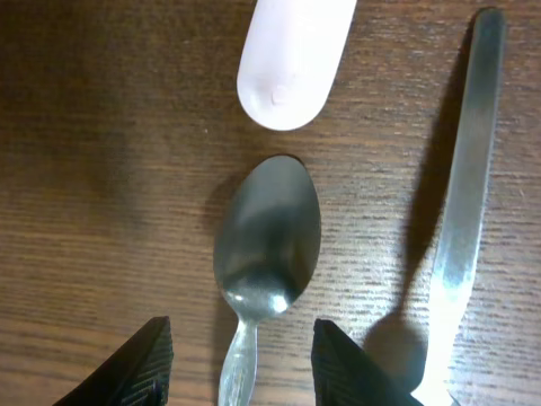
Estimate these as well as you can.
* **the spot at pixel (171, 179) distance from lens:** 0.104 m
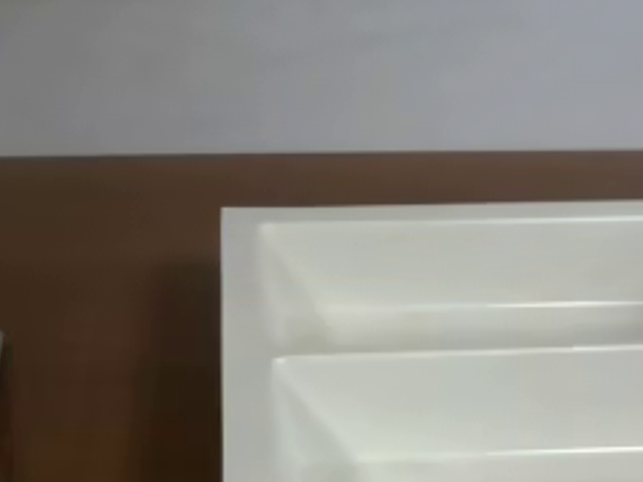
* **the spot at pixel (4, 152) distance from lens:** 0.618 m
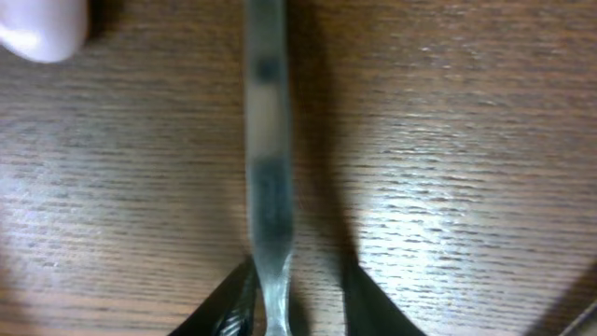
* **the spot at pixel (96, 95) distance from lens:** 0.073 m
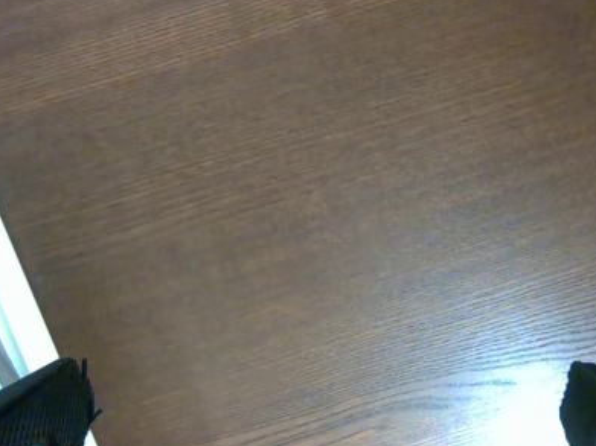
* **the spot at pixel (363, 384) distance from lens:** 0.337 m
